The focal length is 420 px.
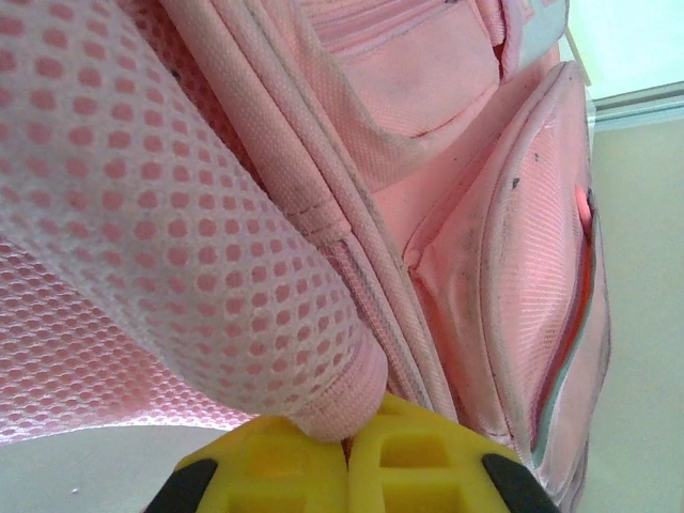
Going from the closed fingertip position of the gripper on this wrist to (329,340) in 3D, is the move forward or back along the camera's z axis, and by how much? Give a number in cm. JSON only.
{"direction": "back", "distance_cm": 2.8}

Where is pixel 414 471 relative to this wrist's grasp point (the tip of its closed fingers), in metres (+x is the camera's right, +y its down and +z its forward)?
(0.009, -0.004, -0.034)

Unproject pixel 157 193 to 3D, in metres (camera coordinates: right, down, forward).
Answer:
(-0.023, -0.008, 0.052)

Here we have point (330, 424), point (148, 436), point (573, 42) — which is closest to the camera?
point (330, 424)

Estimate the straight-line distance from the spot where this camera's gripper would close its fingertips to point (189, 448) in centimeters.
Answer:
9.1

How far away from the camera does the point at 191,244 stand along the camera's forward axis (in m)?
0.054

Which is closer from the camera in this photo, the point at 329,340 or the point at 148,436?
the point at 329,340

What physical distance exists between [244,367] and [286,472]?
0.018 meters

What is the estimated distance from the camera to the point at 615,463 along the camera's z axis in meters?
0.552

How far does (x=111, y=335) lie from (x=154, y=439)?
0.250 feet

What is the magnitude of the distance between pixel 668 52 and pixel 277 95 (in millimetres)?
693

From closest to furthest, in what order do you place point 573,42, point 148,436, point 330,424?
point 330,424 < point 148,436 < point 573,42

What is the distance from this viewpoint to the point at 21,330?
84 mm

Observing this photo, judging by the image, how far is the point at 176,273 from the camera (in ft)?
0.177

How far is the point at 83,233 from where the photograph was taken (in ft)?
0.166

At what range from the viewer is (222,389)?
0.063 m

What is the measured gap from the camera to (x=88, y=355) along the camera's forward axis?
0.091 metres

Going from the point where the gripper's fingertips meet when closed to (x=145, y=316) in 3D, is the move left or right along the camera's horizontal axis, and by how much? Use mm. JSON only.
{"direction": "left", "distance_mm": 28}

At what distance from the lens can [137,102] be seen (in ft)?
0.168

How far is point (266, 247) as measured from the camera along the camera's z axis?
6.1 centimetres

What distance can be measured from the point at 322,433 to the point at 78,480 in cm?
10.8

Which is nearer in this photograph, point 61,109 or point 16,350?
point 61,109

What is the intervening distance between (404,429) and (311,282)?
0.100 feet

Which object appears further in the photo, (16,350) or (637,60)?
(637,60)

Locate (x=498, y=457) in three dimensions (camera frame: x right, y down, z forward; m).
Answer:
(0.023, 0.030, 0.062)

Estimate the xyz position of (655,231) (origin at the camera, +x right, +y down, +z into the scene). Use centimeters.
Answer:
(44.9, -3.5, 59.7)

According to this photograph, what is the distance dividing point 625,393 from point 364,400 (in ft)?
2.125
